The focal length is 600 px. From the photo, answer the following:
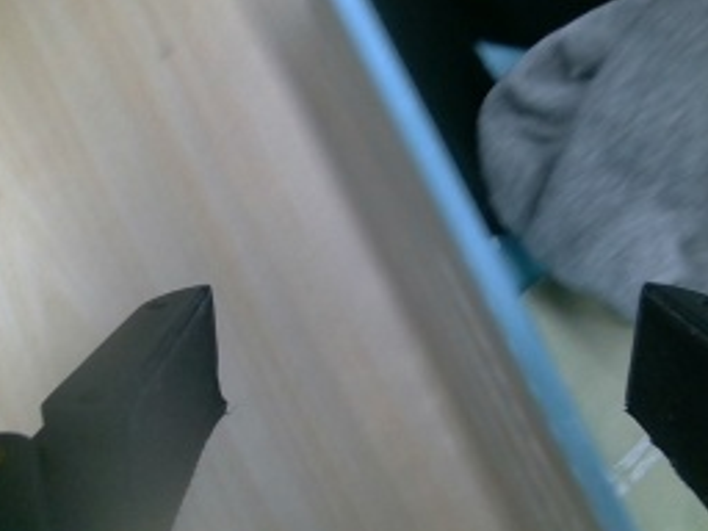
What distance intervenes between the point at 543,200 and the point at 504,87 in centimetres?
3.8

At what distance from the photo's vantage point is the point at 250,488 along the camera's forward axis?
0.697 ft

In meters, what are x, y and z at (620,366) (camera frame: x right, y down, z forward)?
(0.089, 0.034, 0.197)

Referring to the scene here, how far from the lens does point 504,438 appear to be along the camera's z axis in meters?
0.20

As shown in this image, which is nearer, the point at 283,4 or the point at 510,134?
the point at 510,134

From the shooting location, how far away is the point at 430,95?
0.658 feet

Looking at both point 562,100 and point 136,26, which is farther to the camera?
point 136,26

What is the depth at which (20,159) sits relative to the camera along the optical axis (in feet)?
0.74

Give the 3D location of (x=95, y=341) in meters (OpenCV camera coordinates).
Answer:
(-0.094, 0.028, 0.220)

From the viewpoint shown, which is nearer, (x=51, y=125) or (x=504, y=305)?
(x=504, y=305)

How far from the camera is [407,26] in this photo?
203 mm

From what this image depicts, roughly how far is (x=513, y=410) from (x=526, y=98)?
10.4 centimetres

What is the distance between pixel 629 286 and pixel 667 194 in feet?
0.09

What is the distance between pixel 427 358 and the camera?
20.9 centimetres

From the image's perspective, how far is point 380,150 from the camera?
215 mm

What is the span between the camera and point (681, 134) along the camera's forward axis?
166 millimetres

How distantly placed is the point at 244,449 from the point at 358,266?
3.02 inches

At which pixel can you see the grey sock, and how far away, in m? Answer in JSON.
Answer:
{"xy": [690, 172], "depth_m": 0.167}
